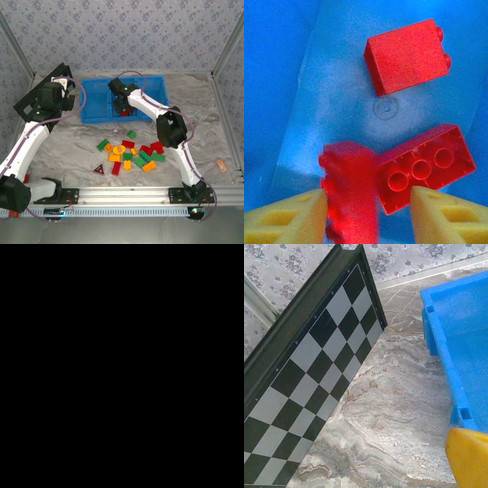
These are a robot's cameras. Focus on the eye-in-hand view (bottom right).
am I lined up on the black-and-white checkerboard @ (314,365) to within 3cm
True or false? False
Depth to the black-and-white checkerboard @ (314,365), please. Measure in centimeters. 30.0cm
Give the along-axis distance from the fingertip plane to the bin @ (475,338). Measure in centimeters. 25.8cm
